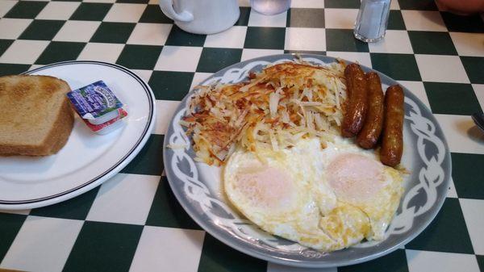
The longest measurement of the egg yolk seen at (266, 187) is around 5.3 centimetres.
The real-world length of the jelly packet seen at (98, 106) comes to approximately 5.9 centimetres.
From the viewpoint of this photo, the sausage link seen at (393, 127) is 39.7 centimetres away.
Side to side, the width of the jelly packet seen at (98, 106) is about 4.1 centimetres.
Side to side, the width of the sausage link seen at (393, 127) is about 1.8 centimetres.
